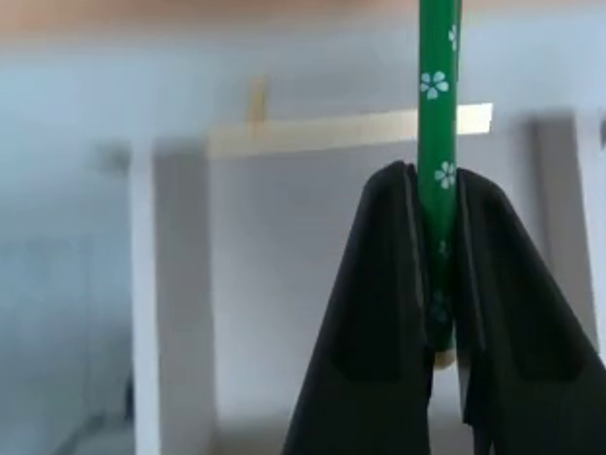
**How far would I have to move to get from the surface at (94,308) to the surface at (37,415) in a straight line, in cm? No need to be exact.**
~18cm

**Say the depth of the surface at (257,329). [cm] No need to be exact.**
~61cm

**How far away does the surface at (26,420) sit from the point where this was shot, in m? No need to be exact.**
~1.02m

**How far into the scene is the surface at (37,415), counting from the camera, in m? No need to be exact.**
~1.02m

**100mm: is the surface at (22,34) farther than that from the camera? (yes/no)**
Yes

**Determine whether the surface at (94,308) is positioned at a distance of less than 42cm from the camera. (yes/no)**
No

